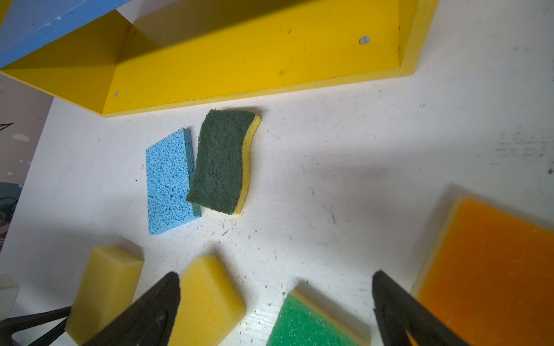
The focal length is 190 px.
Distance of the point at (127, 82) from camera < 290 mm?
no
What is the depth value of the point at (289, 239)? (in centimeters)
19.3
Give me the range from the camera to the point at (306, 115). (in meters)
0.216
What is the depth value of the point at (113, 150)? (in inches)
13.8
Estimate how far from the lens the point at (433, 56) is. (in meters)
0.178
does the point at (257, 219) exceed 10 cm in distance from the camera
yes
